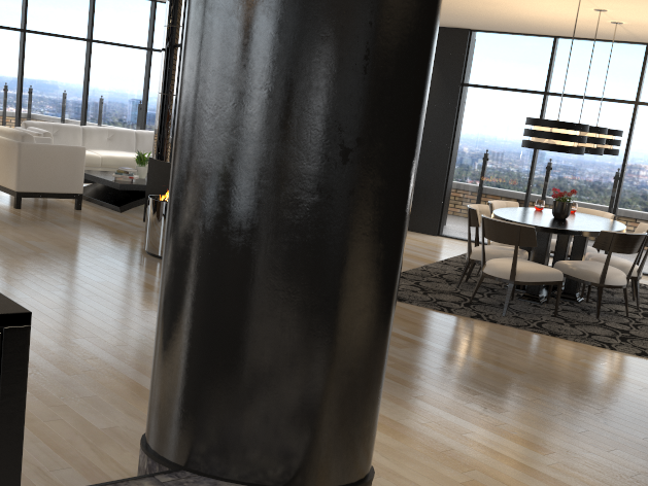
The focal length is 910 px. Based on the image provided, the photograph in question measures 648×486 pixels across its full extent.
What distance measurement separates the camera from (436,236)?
1246 centimetres

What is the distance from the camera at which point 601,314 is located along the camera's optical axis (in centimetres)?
839

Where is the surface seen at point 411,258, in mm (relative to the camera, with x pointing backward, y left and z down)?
(-10257, -977, 184)

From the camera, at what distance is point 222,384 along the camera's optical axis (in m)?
3.19

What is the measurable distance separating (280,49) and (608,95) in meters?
9.25

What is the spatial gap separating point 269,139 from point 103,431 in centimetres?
180

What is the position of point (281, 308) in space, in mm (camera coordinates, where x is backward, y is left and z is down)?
(-3129, 146, 227)

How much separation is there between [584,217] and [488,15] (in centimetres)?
259

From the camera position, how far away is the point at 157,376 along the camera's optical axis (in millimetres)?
3363

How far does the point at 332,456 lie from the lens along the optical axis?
327 centimetres

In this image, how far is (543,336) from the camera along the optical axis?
23.9 ft

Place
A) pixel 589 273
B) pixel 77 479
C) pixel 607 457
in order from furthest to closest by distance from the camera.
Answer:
pixel 589 273 → pixel 607 457 → pixel 77 479

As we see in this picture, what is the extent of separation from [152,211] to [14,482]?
254 inches

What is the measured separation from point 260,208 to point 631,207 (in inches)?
363

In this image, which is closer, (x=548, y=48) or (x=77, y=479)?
(x=77, y=479)

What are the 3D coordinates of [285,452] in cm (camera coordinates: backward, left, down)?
(-322, 14, 75)

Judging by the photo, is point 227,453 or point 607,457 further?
point 607,457

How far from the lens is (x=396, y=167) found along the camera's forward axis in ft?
10.4

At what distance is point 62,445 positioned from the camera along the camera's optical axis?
12.7 ft

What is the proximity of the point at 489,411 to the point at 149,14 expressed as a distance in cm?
1001

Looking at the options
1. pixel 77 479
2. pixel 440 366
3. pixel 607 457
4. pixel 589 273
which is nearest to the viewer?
pixel 77 479

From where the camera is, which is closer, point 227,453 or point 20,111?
point 227,453

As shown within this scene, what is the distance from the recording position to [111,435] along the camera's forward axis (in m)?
4.07
